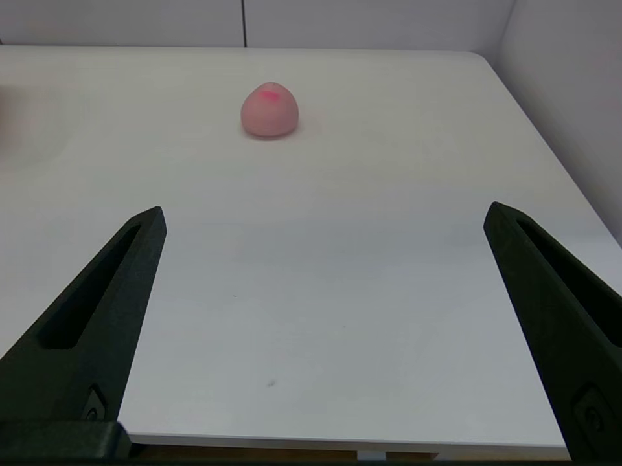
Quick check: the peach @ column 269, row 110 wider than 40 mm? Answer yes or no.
Yes.
